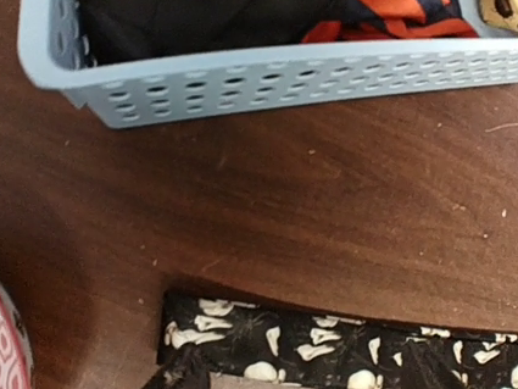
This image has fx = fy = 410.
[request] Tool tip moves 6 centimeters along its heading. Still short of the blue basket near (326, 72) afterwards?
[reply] yes
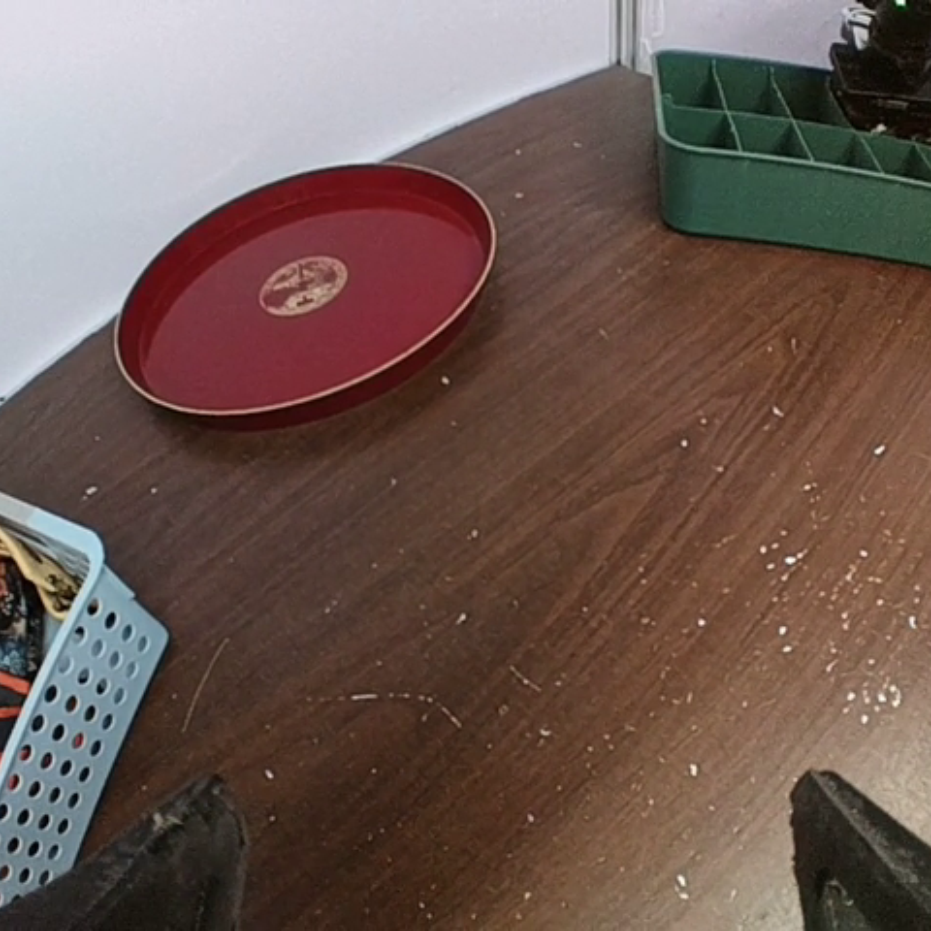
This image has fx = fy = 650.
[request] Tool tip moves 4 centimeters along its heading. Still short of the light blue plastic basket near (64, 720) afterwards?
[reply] yes
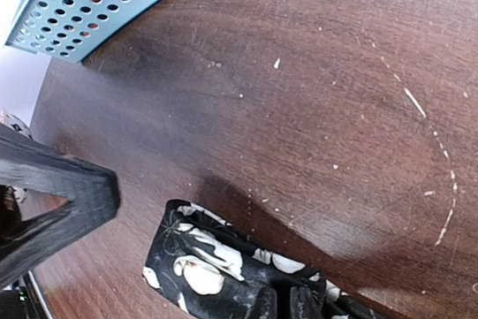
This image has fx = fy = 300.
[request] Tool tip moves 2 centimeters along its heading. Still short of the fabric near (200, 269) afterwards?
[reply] no
